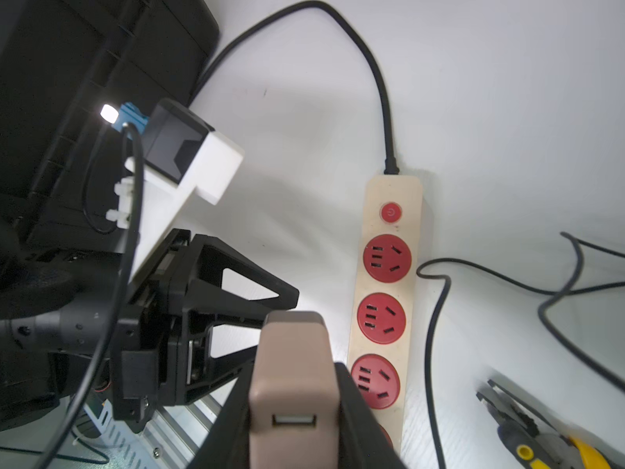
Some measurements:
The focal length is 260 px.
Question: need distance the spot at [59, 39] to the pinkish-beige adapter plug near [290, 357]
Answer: ~32.1 cm.

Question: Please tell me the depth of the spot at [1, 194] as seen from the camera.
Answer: ~21.7 cm.

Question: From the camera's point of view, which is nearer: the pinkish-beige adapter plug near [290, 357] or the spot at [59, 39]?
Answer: The pinkish-beige adapter plug near [290, 357].

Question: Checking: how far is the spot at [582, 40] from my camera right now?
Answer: ~23.5 cm.

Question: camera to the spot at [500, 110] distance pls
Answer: ~24.5 cm.

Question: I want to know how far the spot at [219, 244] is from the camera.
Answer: ~18.3 cm.

